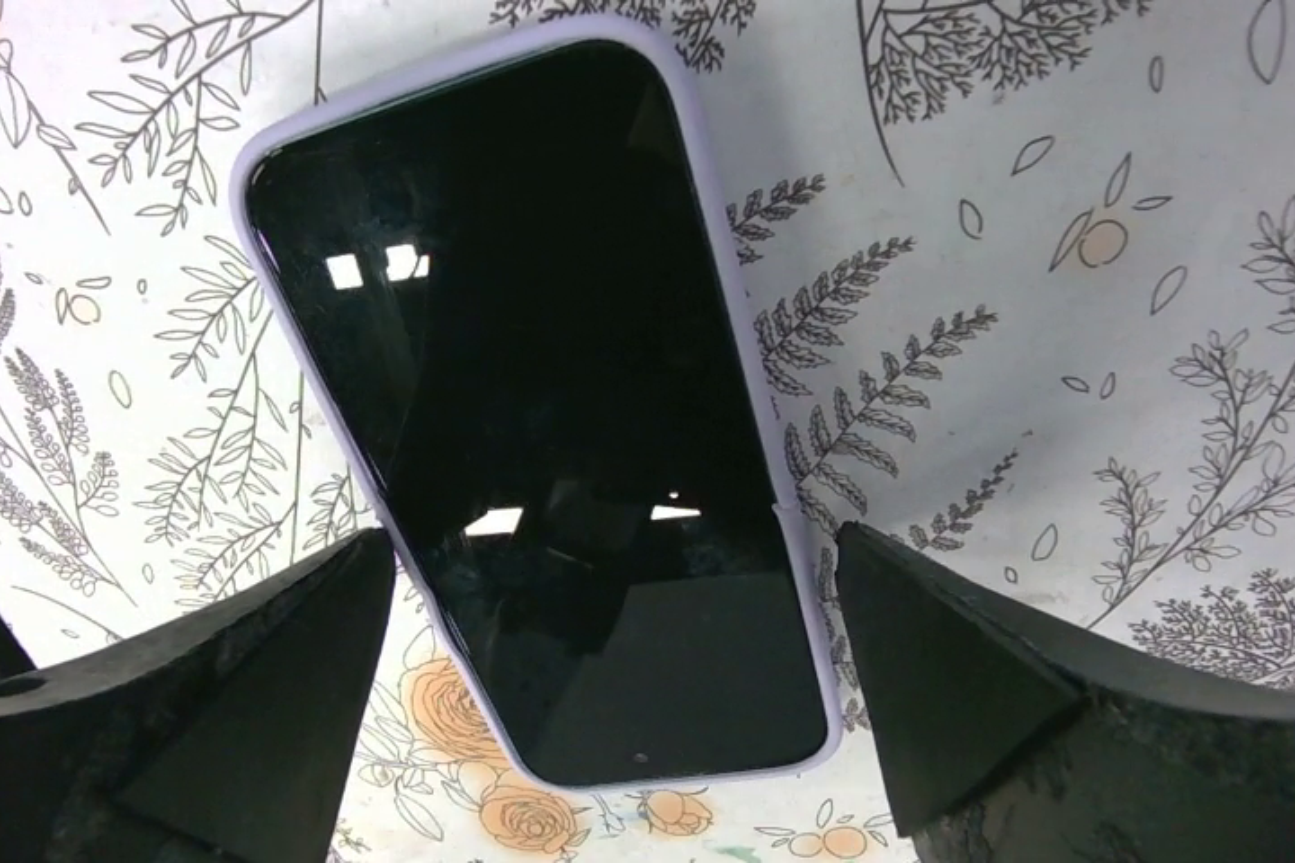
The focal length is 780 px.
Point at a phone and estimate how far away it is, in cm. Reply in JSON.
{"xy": [479, 211], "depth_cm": 11.7}
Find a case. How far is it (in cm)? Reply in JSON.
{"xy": [369, 99], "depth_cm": 11.2}
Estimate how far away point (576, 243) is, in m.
0.119
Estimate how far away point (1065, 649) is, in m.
0.083
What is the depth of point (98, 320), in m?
0.146
